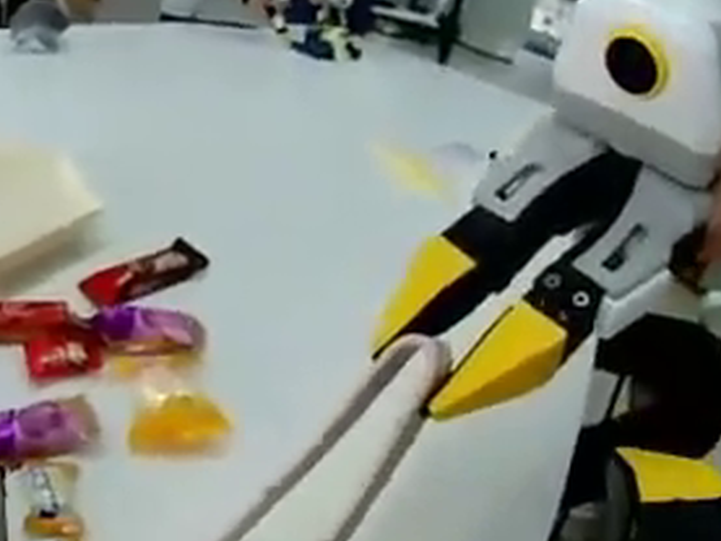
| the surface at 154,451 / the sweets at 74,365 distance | 0.069 m |
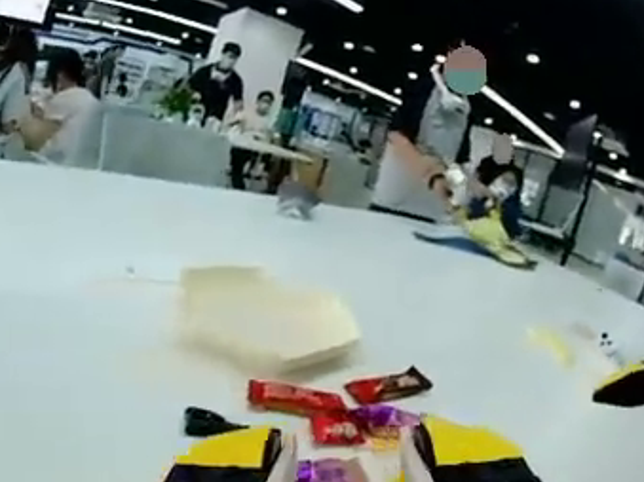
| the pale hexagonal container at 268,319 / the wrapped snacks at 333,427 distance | 0.188 m |
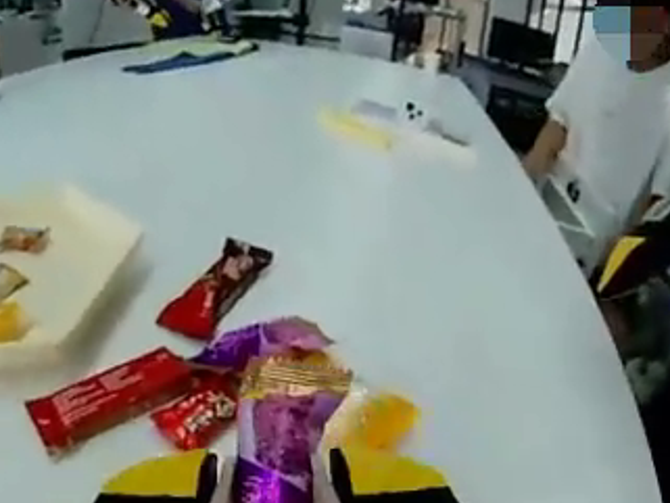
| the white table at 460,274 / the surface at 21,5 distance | 5.410 m |
